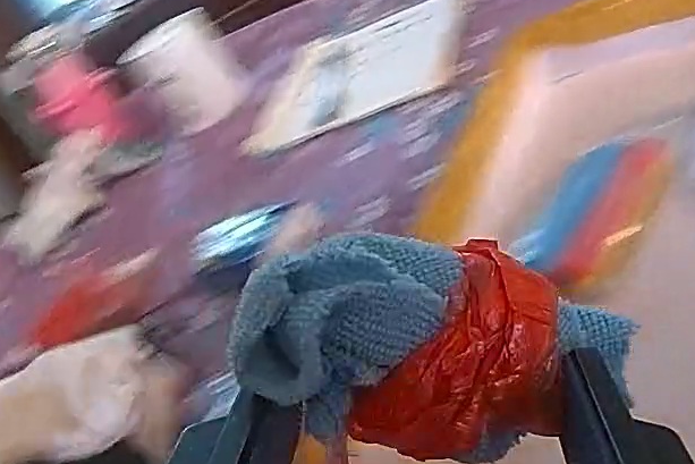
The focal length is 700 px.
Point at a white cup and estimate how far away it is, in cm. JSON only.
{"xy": [179, 60], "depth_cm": 66.2}
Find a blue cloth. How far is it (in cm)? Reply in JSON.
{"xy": [330, 317], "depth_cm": 10.3}
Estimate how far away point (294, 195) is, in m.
0.481
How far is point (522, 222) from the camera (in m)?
0.330
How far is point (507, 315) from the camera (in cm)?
11.1
